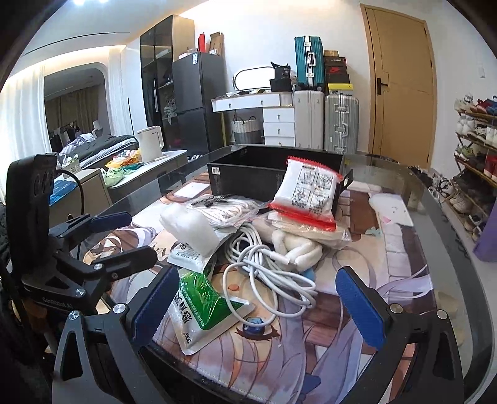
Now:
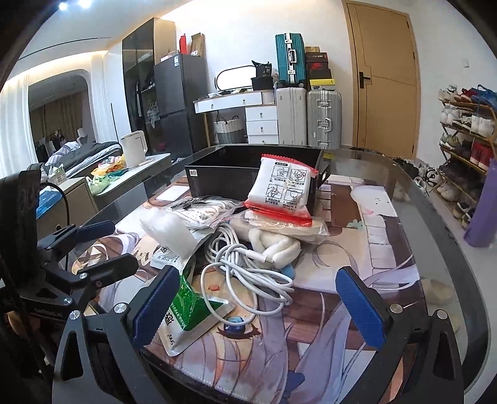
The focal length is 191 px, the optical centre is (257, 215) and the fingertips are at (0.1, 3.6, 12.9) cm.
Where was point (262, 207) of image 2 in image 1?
[288, 209]
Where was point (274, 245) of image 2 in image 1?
[297, 247]
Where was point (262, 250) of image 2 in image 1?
[285, 253]
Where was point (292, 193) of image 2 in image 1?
[318, 197]
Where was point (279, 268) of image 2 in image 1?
[301, 271]
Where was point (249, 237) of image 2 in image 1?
[272, 239]
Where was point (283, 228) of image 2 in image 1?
[307, 232]
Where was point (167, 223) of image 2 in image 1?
[191, 219]
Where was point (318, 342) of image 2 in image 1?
[335, 346]
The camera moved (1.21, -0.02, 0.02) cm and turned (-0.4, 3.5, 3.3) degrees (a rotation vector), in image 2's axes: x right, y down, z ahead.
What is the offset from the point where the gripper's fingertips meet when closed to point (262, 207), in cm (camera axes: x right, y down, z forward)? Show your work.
In image 1: (288, 209)
Lens distortion: small
Corrected for the turn = (288, 209) rotated by (0.4, -3.5, -3.3) degrees = (276, 206)
Shift in x = 276 − 262 = 14 px
Pixels from centre = 276 − 257 = 19 px
Depth = (focal length × move right − pixels from centre × move ahead) / shift = (191 × 1.21 − 19 × 0.02) / 14 = (231.11 − 0.38) / 14 = 230.73 / 14 = 16.5 cm
Right of the camera = (x − centre x) × depth / focal length = (262 − 257) × 16.5 / 191 = 0.4 cm
Down from the camera = (y − centre y) × depth / focal length = (207 − 215) × 16.5 / 191 = -0.7 cm
From the fingertips = (right, down, depth) − fingertips = (0.4, -0.7, 16.5) − (0.1, 3.6, 12.9) = (0.3, -4.3, 3.6) cm
Would closing now pinch that exact spot? no
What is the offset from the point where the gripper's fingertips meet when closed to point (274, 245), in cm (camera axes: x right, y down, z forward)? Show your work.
In image 1: (297, 247)
Lens distortion: small
Corrected for the turn = (297, 247) rotated by (0.4, -3.5, -3.3) degrees = (287, 243)
Shift in x = 287 − 274 = 13 px
Pixels from centre = 287 − 257 = 30 px
Depth = (focal length × move right − pixels from centre × move ahead) / shift = (191 × 1.21 − 30 × 0.02) / 13 = (231.11 − 0.6) / 13 = 230.51 / 13 = 17.7 cm
Right of the camera = (x − centre x) × depth / focal length = (274 − 257) × 17.7 / 191 = 1.6 cm
Down from the camera = (y − centre y) × depth / focal length = (245 − 215) × 17.7 / 191 = 2.8 cm
From the fingertips = (right, down, depth) − fingertips = (1.6, 2.8, 17.7) − (0.1, 3.6, 12.9) = (1.5, -0.8, 4.8) cm
Would closing now pinch that exact spot? no
